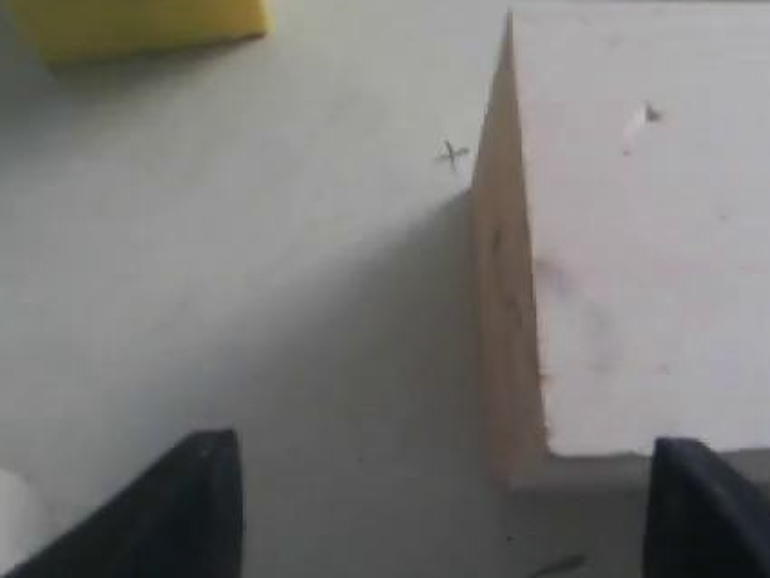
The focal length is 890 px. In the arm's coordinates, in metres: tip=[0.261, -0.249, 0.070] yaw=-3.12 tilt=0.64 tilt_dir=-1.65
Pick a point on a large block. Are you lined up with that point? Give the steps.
Large block: at (736, 256)
Where the gripper would land if it went straight down: (420, 507)
Offset right in the image ~ 0.046 m
Offset up in the image ~ 0.038 m
Image right, in the arm's axes = (cos(yaw), sin(yaw)) = (cos(-3.12), sin(-3.12)) = (-1.000, -0.022)
Image up, in the arm's axes = (-sin(yaw), cos(yaw)) = (0.022, -1.000)
Move = offset right * image right + offset up * image up = 0.046 * (-1.000, -0.022) + 0.038 * (0.022, -1.000) = (-0.045, -0.039) m
Target = tip + move = (0.261, -0.249) + (-0.045, -0.039) = (0.216, -0.288) m
Distance to move = sqrt((-0.045)**2 + (-0.039)**2) = 0.060 m
Lined up (within 0.02 m)? 0.060 >= 0.02, so no
